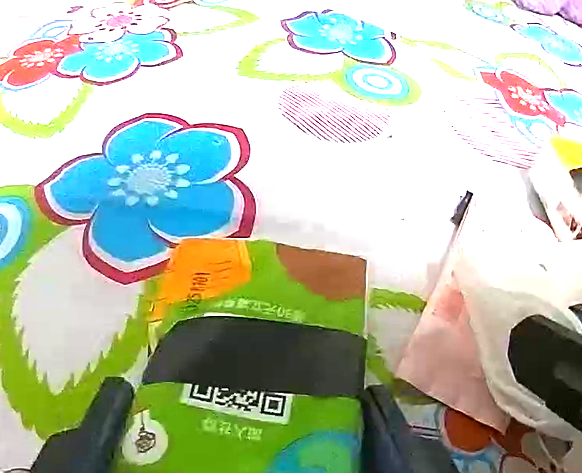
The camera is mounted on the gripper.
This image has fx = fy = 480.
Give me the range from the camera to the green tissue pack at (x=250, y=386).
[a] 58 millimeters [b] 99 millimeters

b

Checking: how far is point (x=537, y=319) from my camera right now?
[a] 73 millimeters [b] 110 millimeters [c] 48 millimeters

b

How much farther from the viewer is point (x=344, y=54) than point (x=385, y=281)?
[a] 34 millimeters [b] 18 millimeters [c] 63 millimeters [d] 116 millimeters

d

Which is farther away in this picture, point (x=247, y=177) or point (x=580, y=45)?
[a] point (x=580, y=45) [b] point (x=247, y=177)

a

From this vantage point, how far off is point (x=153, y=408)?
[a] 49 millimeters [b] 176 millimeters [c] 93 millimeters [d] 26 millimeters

c

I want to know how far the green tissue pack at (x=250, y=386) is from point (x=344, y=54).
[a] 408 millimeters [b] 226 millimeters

b

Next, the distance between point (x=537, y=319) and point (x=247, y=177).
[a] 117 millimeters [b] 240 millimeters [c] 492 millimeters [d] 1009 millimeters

a

